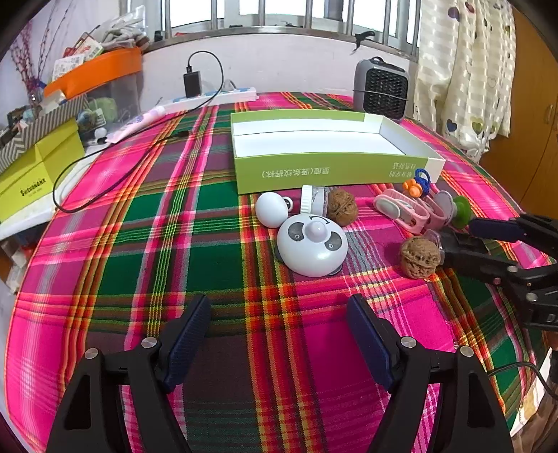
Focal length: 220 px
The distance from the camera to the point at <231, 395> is 8.2 centimeters.
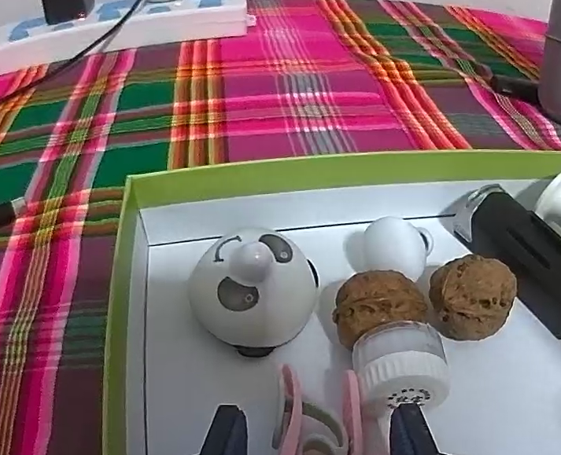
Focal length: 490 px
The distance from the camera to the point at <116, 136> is 25.7 centimeters.
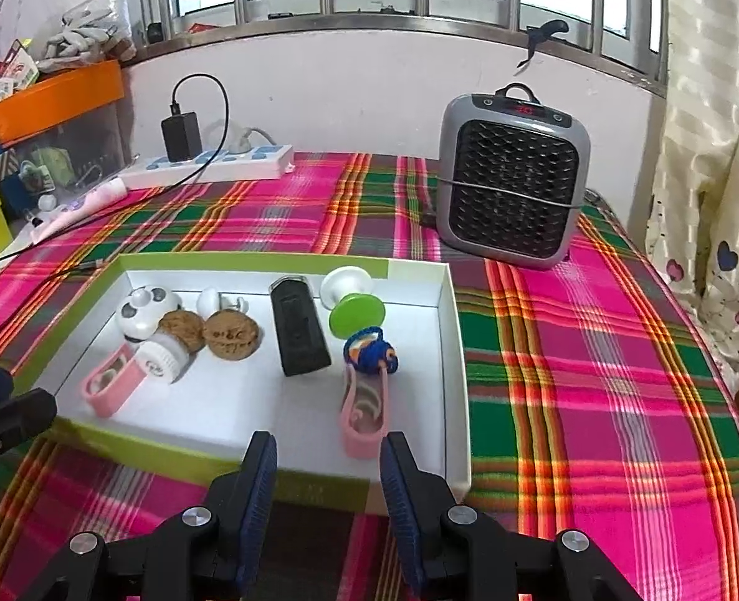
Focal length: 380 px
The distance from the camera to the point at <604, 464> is 16.6 centimeters.
